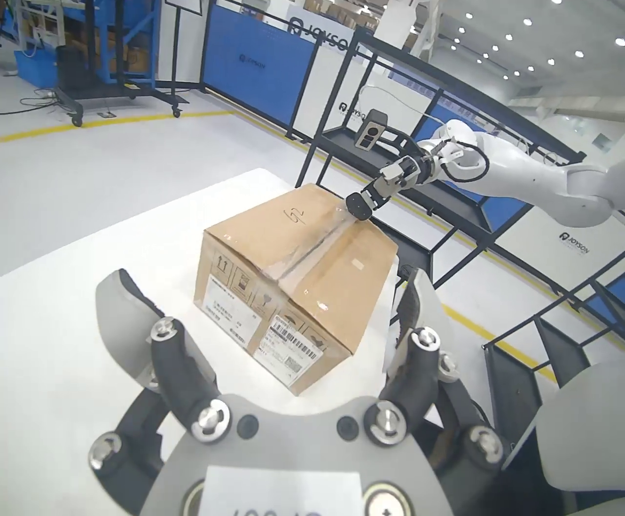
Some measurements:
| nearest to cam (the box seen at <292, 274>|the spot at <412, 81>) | box seen at <292, 274> |
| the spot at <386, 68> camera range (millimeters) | 2422 |
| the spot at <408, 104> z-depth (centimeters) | 244.7 |
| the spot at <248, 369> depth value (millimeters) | 363 |
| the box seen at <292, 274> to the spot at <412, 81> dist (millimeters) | 3152 |
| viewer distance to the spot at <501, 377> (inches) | 54.2 |
